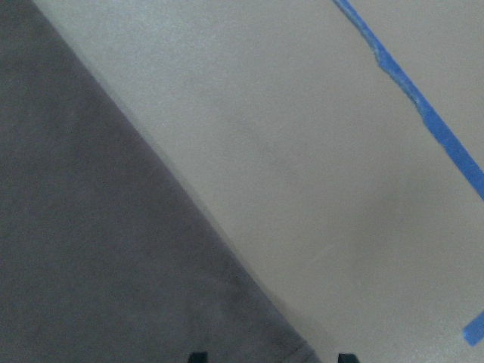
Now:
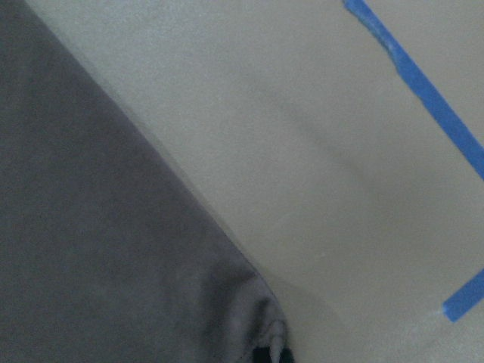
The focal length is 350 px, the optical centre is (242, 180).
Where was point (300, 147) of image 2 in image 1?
[339, 186]
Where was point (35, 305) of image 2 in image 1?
[103, 322]
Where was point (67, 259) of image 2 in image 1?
[132, 282]
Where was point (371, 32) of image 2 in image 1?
[401, 87]
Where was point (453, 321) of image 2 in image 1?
[472, 345]
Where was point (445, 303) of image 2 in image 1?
[464, 329]
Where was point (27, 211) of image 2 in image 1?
[97, 237]
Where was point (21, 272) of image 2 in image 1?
[90, 292]
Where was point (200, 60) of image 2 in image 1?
[252, 107]
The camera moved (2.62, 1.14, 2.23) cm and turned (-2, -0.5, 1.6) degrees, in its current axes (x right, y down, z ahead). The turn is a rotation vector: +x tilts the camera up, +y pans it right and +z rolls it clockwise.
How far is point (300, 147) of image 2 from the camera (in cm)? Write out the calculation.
Same point in image 1: (339, 186)
Lens distortion: small
Without the rotation = (339, 186) rotated by (2, 0.5, -1.6) degrees = (342, 171)
Parallax in x = 342 - 300 = 42 px
Pixels from centre = 342 - 242 = 100 px
Depth = (focal length × move right - pixels from centre × move ahead) / parallax = (350 × 2.62 - 100 × 2.23) / 42 = (917 - 223) / 42 = 694 / 42 = 16.5 cm
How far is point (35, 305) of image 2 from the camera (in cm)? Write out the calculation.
Same point in image 1: (103, 322)
Lens distortion: small
Without the rotation = (103, 322) rotated by (2, 0.5, -1.6) degrees = (112, 311)
Parallax in x = 112 - 35 = 77 px
Pixels from centre = 112 - 242 = -130 px
Depth = (focal length × move right - pixels from centre × move ahead) / parallax = (350 × 2.62 - (-130) × 2.23) / 77 = (917 - (-289.9)) / 77 = 1206.9 / 77 = 15.7 cm
